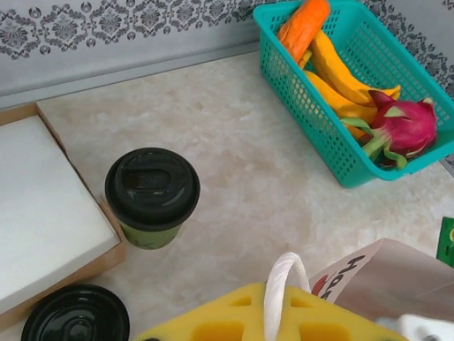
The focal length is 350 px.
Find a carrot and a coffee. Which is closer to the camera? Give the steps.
Carrot: at (303, 25), depth ≈ 57.6 cm
Coffee: at (152, 197), depth ≈ 32.1 cm
Compare the depths: 32.1 < 57.6
Answer: coffee
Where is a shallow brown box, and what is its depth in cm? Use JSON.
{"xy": [45, 217], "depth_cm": 35.8}
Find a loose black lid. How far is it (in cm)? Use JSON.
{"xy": [74, 334], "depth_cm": 33.0}
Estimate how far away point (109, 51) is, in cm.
52.3
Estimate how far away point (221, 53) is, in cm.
64.0
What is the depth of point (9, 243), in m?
0.337
